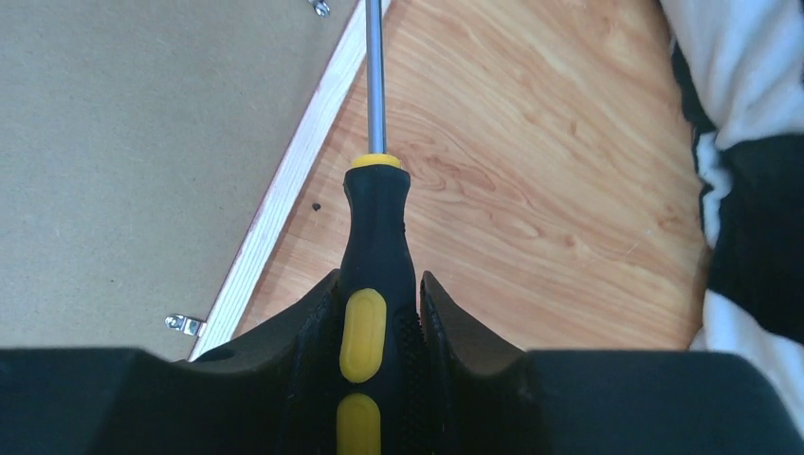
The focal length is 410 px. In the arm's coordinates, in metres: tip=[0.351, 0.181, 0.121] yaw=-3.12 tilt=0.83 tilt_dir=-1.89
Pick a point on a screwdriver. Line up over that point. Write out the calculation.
Screwdriver: at (380, 414)
Spot straight below the gripper: (330, 242)
Gap right in the image ≈ -0.017 m, ignoring height (the point only appears right of the landing spot because of the viewpoint)
Gap up in the image ≈ -0.020 m
Image right, in the arm's axes = (cos(yaw), sin(yaw)) = (cos(-3.12), sin(-3.12)) = (-1.000, -0.022)
Image up, in the arm's axes = (-sin(yaw), cos(yaw)) = (0.022, -1.000)
Move = gap right × image right + gap up × image up = -0.017 × (-1.000, -0.022) + (-0.020) × (0.022, -1.000) = (0.017, 0.020) m
Goal = tip + move = (0.351, 0.181) + (0.017, 0.020) = (0.368, 0.201) m
Length of the move = √(0.017² + 0.020²) = 0.026 m
Lined up before the move (within 0.02 m)? 0.026 ≥ 0.02, so no
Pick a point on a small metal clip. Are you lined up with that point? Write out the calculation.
Small metal clip: at (179, 322)
Spot straight below the gripper: (330, 242)
Gap right in the image ≈ -0.081 m
Gap up in the image ≈ -0.038 m
Image right, in the arm's axes = (cos(yaw), sin(yaw)) = (cos(-3.12), sin(-3.12)) = (-1.000, -0.022)
Image up, in the arm's axes = (-sin(yaw), cos(yaw)) = (0.022, -1.000)
Move = gap right × image right + gap up × image up = -0.081 × (-1.000, -0.022) + (-0.038) × (0.022, -1.000) = (0.080, 0.040) m
Goal = tip + move = (0.351, 0.181) + (0.080, 0.040) = (0.431, 0.221) m
Length of the move = √(0.080² + 0.040²) = 0.089 m
Lined up (within 0.02 m)? 0.089 ≥ 0.02, so no
